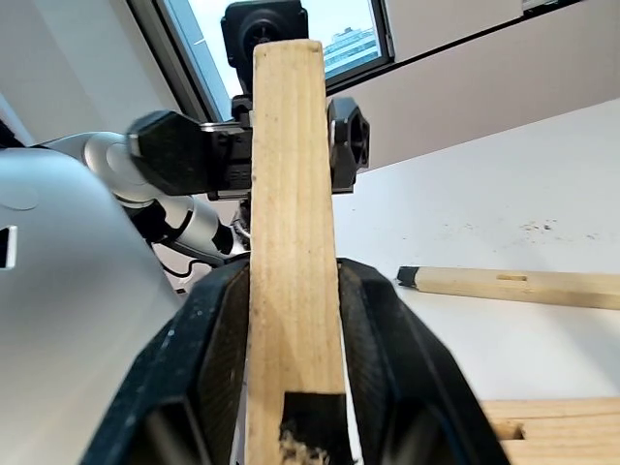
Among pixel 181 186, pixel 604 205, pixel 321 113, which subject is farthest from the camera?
pixel 604 205

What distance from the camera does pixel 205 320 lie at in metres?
0.06

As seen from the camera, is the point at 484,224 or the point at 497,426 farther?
the point at 484,224

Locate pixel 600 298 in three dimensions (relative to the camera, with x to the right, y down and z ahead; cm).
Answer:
(29.1, 4.9, 28.8)

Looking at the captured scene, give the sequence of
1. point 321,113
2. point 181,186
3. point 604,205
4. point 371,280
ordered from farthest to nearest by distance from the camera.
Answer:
point 604,205 > point 181,186 > point 321,113 > point 371,280

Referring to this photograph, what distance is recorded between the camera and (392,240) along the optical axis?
1.733 ft

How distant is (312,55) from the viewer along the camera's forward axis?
123mm

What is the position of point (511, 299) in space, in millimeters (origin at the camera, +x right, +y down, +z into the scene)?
(236, 58, 337)

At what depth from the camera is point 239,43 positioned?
0.17m

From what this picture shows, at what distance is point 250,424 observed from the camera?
0.08m

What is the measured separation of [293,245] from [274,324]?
26 millimetres

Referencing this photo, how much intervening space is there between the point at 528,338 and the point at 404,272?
162 mm

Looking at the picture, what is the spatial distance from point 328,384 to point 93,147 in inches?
11.55

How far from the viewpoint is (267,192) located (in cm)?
10.5

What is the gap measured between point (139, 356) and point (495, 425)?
26.4cm

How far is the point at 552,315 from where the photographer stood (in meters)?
0.30

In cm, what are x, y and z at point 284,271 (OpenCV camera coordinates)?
(-0.7, 0.7, 9.4)

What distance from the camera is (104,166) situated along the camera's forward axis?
26.6cm

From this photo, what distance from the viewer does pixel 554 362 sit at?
26.5cm

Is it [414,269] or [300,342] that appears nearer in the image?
[300,342]

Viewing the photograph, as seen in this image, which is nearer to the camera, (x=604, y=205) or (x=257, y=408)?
(x=257, y=408)

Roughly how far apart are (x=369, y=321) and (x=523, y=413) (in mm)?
242

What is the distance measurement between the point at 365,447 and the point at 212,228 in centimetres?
36.5
